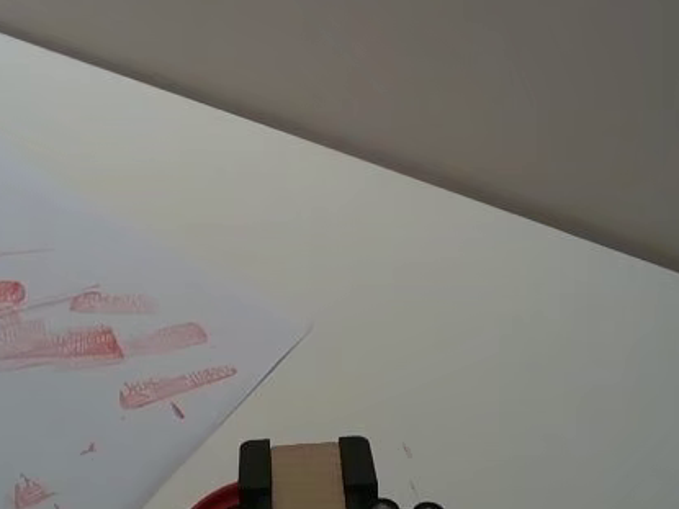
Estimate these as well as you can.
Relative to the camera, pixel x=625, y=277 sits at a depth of 32.3 centimeters.
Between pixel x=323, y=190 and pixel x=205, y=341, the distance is 11.9 centimeters.
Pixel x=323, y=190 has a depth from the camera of 33.5 centimeters.
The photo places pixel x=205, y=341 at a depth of 24.5 centimeters.
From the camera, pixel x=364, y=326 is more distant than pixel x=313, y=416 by 3.8 centimeters.
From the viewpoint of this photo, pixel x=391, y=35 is 34.4 centimeters away.
